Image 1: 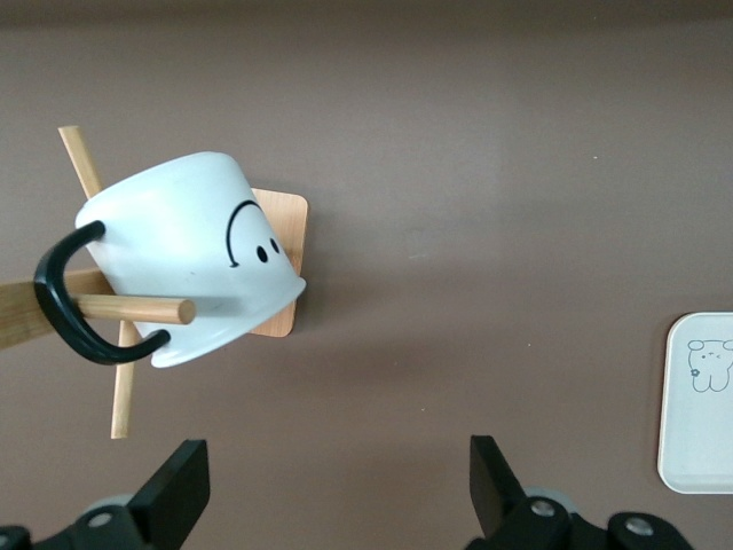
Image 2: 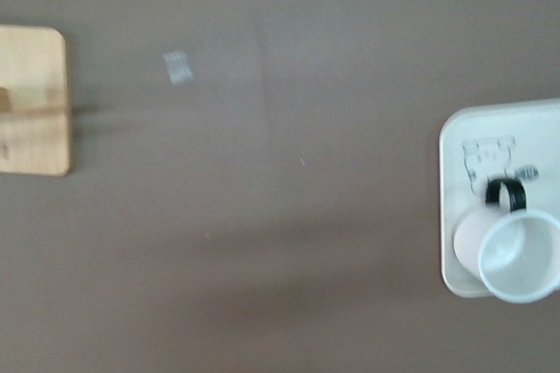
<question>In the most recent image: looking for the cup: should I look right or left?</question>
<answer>Right</answer>
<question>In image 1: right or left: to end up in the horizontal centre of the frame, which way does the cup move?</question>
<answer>Right</answer>
